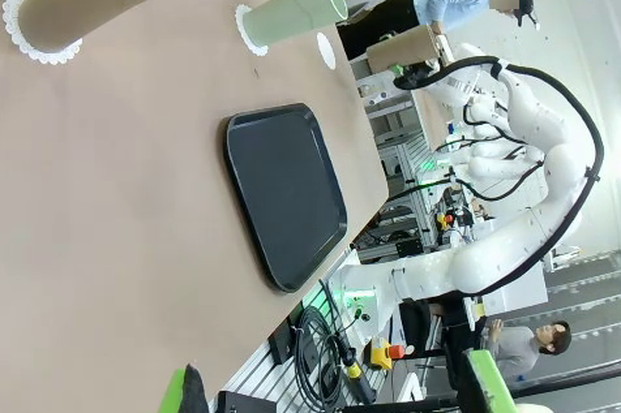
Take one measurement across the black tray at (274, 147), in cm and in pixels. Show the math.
True span ~ 26.7 cm
Edge pixels: (261, 111), (315, 270)
Span in pixels = sqrt((315 - 261)**2 + (270 - 111)**2) = 168 px
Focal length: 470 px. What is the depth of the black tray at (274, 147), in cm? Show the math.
Depth = focal length * true span / span in pixels = 470 * 26.7 / 168 = 74.7 cm
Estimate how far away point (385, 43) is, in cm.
102.9
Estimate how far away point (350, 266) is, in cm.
124.4
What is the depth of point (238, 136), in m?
0.64
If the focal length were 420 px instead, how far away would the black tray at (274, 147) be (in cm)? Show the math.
Depth = focal length * true span / span in pixels = 420 * 26.7 / 168 = 66.8 cm
